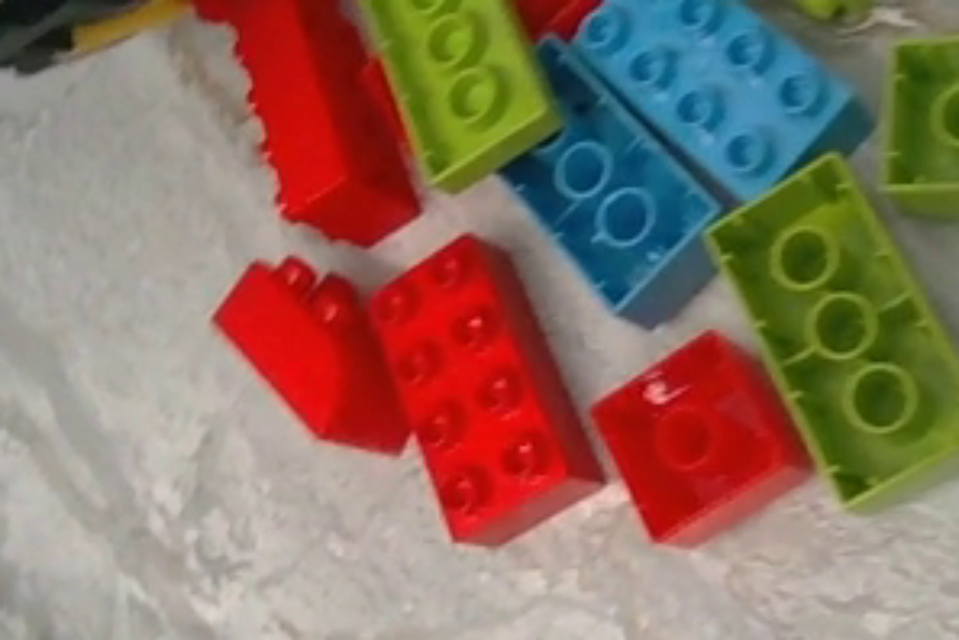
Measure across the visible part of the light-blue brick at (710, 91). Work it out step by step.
Actual size: about 3.2 cm
Edge pixels: (666, 137), (771, 28)
Size in pixels = sqrt((771 - 666)^2 + (137 - 28)^2) = 151 px
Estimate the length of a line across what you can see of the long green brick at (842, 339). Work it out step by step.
Actual size: about 3.2 cm
Edge pixels: (776, 378), (922, 294)
Size in pixels = sqrt((922 - 776)^2 + (378 - 294)^2) = 168 px
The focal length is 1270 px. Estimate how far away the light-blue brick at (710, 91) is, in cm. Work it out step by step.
Depth = focal length * actual size / size in pixels = 1270 * 3.2 / 151 = 26.9 cm
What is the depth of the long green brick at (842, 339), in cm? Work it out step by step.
Depth = focal length * actual size / size in pixels = 1270 * 3.2 / 168 = 24.2 cm
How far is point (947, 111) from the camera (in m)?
0.245
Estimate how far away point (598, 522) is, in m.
0.279
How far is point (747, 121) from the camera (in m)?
0.266
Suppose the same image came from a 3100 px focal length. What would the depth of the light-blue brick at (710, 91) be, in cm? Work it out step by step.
Depth = focal length * actual size / size in pixels = 3100 * 3.2 / 151 = 65.7 cm
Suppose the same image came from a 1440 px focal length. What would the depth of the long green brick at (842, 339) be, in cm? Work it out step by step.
Depth = focal length * actual size / size in pixels = 1440 * 3.2 / 168 = 27.4 cm
